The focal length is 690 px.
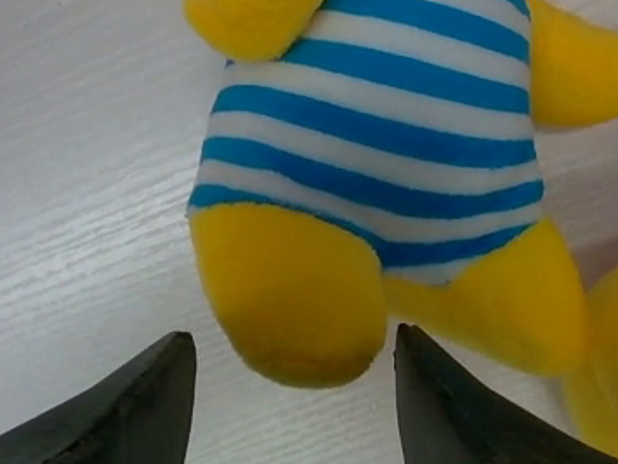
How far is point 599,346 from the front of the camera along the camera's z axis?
0.14 meters

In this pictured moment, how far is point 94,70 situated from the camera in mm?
210

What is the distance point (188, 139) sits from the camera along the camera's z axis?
21.0 cm

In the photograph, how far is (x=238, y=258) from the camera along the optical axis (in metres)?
0.13

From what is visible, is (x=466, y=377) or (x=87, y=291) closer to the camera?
(x=466, y=377)

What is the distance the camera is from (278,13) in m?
0.12

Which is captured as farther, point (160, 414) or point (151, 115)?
point (151, 115)

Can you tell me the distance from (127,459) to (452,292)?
7.4 centimetres

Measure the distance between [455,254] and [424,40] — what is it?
0.04 meters

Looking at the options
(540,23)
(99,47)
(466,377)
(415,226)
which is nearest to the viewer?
(466,377)

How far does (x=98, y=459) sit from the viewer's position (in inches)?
3.26

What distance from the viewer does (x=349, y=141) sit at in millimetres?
128

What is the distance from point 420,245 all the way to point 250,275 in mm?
34

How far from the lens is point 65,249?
0.718 feet

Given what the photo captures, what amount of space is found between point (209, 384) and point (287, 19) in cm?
13.2

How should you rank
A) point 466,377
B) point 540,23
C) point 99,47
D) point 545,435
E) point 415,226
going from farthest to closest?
point 99,47 → point 540,23 → point 415,226 → point 466,377 → point 545,435

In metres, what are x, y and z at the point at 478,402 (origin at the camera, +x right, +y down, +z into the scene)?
(0.025, 0.025, 0.098)

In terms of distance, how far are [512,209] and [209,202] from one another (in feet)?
0.20

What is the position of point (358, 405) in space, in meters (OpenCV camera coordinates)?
(0.016, 0.055, 0.215)

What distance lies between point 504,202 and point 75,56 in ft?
0.46

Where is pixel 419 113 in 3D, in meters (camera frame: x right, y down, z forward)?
(0.020, -0.022, 0.127)

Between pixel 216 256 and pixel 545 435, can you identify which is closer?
pixel 545 435

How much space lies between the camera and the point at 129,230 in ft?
0.71
